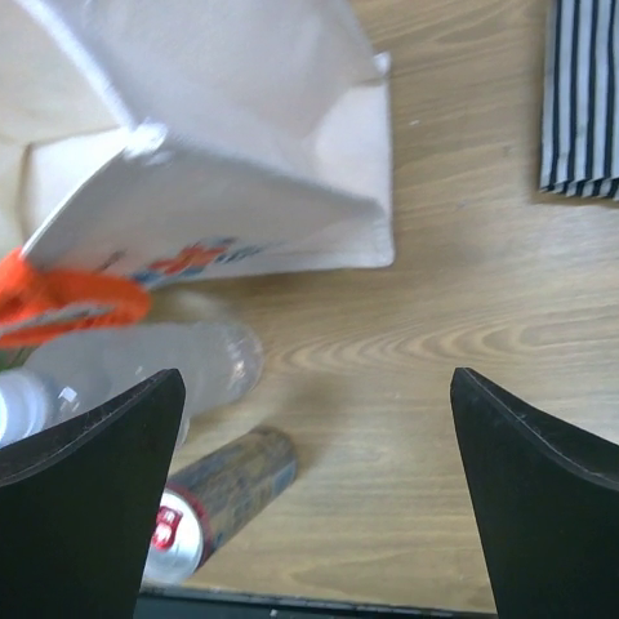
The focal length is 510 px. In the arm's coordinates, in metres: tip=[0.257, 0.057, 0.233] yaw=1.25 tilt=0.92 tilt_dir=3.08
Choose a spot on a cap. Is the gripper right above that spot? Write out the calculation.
Cap: at (3, 406)
Where the gripper would land: (424, 339)
Offset right in the picture ≈ -0.140 m
Offset up in the picture ≈ -0.017 m
Picture right, in the arm's axes = (cos(yaw), sin(yaw)) = (cos(1.25), sin(1.25)) = (0.315, 0.949)
Picture up, in the arm's axes = (-sin(yaw), cos(yaw)) = (-0.949, 0.315)
Move = offset right × picture right + offset up × picture up = -0.140 × (0.315, 0.949) + (-0.017) × (-0.949, 0.315) = (-0.028, -0.138) m
New position = tip + move = (0.257, 0.057) + (-0.028, -0.138) = (0.229, -0.081) m
Distance to move = √((-0.028)² + (-0.138)²) = 0.141 m
Lined up (within 0.02 m)? 0.141 ≥ 0.02, so no
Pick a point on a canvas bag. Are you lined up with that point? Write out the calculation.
Canvas bag: at (148, 142)
Where the gripper would land: (424, 339)
Offset right in the picture ≈ -0.028 m
Offset up in the picture ≈ 0.061 m
Picture right, in the arm's axes = (cos(yaw), sin(yaw)) = (cos(1.25), sin(1.25)) = (0.315, 0.949)
Picture up, in the arm's axes = (-sin(yaw), cos(yaw)) = (-0.949, 0.315)
Move = offset right × picture right + offset up × picture up = -0.028 × (0.315, 0.949) + 0.061 × (-0.949, 0.315) = (-0.067, -0.007) m
New position = tip + move = (0.257, 0.057) + (-0.067, -0.007) = (0.190, 0.050) m
Distance to move = √((-0.067)² + (-0.007)²) = 0.067 m
Lined up (within 0.02 m)? 0.067 ≥ 0.02, so no
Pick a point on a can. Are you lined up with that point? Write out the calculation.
Can: at (212, 497)
Where the gripper would land: (424, 339)
Offset right in the picture ≈ -0.102 m
Offset up in the picture ≈ -0.082 m
Picture right, in the arm's axes = (cos(yaw), sin(yaw)) = (cos(1.25), sin(1.25)) = (0.315, 0.949)
Picture up, in the arm's axes = (-sin(yaw), cos(yaw)) = (-0.949, 0.315)
Move = offset right × picture right + offset up × picture up = -0.102 × (0.315, 0.949) + (-0.082) × (-0.949, 0.315) = (0.046, -0.123) m
New position = tip + move = (0.257, 0.057) + (0.046, -0.123) = (0.303, -0.066) m
Distance to move = √(0.046² + (-0.123)²) = 0.131 m
Lined up (within 0.02 m)? 0.131 ≥ 0.02, so no
